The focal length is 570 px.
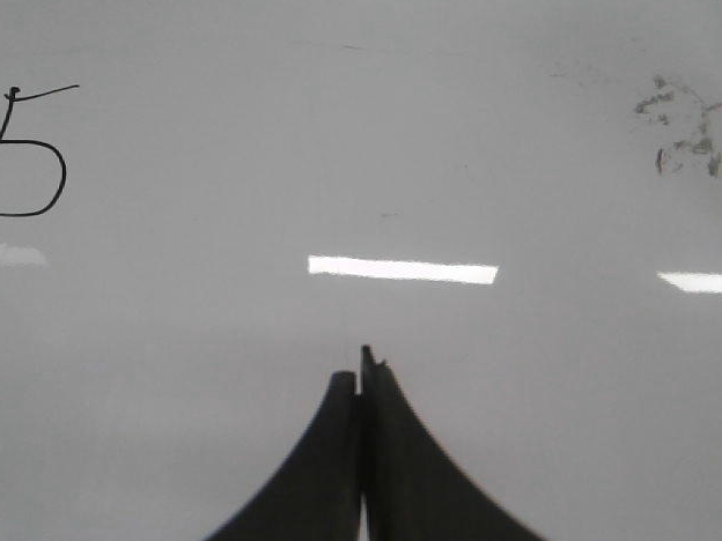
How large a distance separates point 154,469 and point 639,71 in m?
0.359

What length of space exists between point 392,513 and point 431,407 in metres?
0.259

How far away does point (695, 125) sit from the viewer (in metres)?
0.336

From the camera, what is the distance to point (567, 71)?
0.337 meters

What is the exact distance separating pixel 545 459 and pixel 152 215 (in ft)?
0.851

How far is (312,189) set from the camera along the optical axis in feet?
1.075

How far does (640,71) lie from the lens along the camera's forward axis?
0.338 meters

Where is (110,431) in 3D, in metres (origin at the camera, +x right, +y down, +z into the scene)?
(-0.138, 0.089, 0.318)

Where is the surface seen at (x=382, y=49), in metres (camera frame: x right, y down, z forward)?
(0.013, -0.131, 0.336)

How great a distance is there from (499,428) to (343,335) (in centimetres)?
10.0

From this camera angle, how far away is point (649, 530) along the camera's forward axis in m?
0.318

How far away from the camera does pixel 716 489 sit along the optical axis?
1.048 ft

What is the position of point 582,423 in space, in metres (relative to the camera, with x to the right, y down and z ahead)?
(0.122, 0.085, 0.321)

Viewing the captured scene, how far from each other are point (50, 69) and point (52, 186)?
0.228 ft

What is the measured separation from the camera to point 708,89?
338mm

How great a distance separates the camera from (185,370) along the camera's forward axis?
320 mm

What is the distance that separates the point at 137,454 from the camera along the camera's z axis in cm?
31.7

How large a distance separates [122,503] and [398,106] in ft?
0.890
